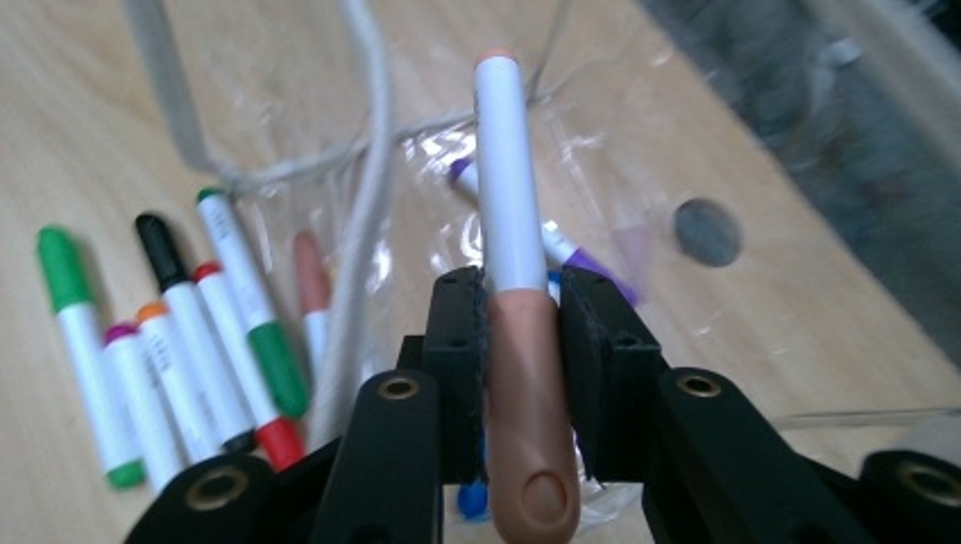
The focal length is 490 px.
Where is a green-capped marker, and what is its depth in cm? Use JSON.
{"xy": [71, 300], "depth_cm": 23.4}
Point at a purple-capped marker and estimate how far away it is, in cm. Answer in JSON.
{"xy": [565, 250], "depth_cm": 28.7}
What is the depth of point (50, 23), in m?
0.29
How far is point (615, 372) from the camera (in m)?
0.07
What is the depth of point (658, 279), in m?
0.31
